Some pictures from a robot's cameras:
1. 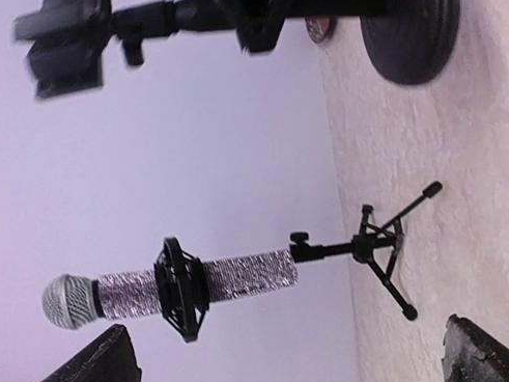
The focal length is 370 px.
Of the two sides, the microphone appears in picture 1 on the left.
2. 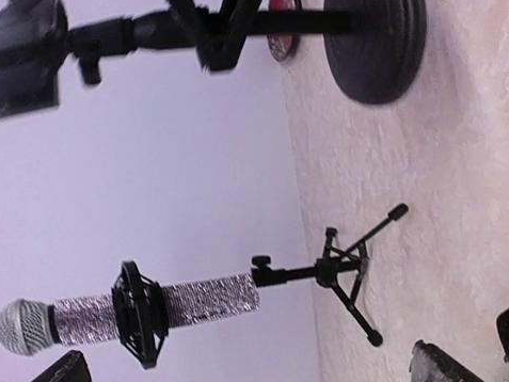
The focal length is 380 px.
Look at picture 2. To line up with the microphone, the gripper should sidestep left.
